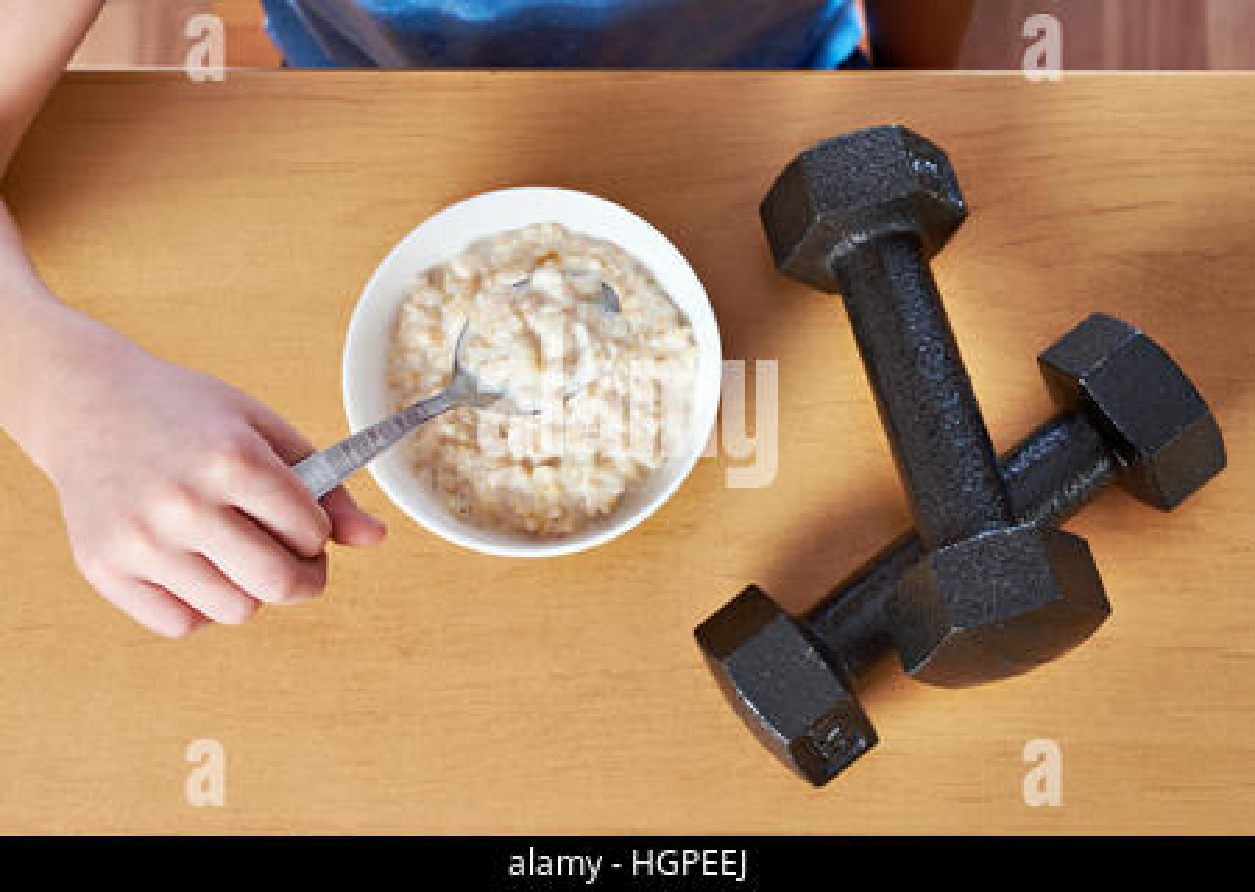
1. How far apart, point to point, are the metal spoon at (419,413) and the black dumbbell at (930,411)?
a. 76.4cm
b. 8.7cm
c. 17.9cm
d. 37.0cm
c
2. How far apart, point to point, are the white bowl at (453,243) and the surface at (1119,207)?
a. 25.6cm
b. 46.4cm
a
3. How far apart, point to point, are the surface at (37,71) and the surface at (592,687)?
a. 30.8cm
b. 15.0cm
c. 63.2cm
a
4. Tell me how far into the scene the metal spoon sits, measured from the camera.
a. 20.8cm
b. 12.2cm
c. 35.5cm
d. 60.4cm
d
